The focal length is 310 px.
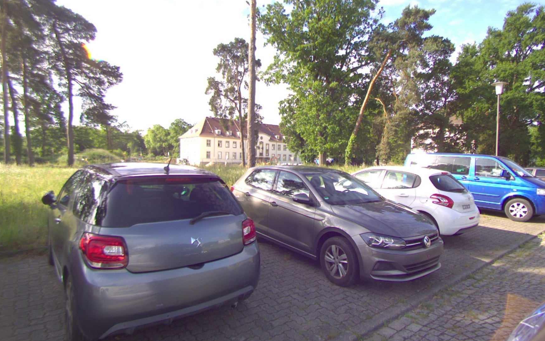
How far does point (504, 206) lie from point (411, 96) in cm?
3124

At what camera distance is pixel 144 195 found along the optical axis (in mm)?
2800

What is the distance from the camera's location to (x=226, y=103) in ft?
173

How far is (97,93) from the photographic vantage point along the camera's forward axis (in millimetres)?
42783

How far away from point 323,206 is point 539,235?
635 cm

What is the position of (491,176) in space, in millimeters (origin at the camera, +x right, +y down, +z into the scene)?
(6886, 174, 9621)

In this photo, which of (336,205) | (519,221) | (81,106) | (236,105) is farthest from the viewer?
(236,105)

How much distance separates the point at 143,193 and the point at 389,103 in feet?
135

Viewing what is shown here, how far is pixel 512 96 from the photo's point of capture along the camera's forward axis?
46.0 meters

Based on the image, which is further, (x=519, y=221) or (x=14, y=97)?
(x=14, y=97)

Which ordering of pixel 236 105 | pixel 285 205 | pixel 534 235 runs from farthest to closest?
pixel 236 105 > pixel 534 235 > pixel 285 205

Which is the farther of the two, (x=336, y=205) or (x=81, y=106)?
(x=81, y=106)

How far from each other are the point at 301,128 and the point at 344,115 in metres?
6.30

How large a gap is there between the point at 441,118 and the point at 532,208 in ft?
135

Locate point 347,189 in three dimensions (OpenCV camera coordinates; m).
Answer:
(1.25, 0.30, 5.14)

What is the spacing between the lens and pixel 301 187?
6.80m

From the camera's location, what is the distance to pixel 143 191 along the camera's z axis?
2.77 m

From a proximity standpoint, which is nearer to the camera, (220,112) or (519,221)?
(519,221)

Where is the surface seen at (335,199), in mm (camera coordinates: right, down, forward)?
(902, 390, 4390)

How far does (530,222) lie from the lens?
865 cm

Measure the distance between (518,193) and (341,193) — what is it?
7313mm

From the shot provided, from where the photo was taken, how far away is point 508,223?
8.41 m

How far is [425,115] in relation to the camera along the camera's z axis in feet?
146
